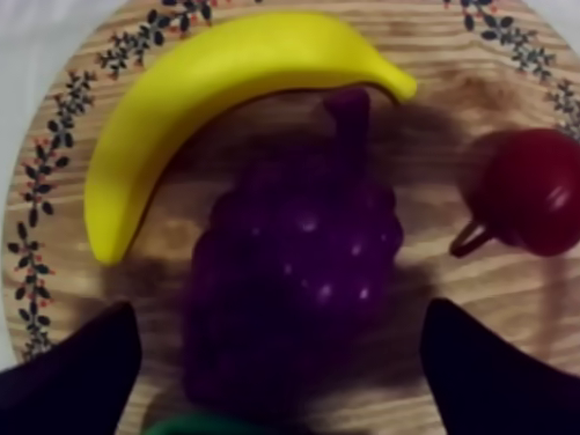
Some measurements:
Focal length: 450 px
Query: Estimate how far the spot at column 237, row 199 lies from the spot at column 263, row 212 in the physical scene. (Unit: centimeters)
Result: 1.1 centimeters
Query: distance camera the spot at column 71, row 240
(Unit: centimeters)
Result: 18.9 centimeters
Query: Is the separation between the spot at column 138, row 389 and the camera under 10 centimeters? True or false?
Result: false
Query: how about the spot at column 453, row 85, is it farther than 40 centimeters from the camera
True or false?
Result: false
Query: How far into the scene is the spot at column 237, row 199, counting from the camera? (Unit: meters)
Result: 0.144 meters
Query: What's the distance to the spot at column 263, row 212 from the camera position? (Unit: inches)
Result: 5.5 inches
